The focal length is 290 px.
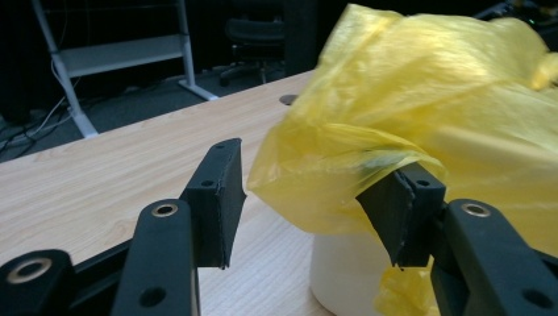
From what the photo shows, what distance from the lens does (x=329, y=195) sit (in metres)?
0.105

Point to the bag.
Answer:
(428, 112)

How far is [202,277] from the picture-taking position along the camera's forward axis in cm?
21.2

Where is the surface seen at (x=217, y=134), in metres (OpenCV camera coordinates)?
(-0.082, -0.031, 0.382)

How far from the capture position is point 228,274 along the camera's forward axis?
0.215 metres

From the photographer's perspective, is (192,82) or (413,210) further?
(192,82)

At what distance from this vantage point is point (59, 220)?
0.816 feet

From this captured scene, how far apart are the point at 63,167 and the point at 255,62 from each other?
213.8cm

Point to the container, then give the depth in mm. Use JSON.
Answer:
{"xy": [342, 270], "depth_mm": 167}

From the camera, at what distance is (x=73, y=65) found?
1.575 metres

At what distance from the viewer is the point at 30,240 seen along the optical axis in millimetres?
230

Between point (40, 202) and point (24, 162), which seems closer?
point (40, 202)

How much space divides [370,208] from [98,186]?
28.5cm

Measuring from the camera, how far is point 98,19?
164.9cm

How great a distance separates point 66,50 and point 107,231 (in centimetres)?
177.2

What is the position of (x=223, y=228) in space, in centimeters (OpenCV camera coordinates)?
(-1.6, 2.0, 8.2)

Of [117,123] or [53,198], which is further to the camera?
[117,123]

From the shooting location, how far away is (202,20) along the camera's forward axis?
2.044m

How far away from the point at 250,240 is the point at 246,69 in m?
2.226
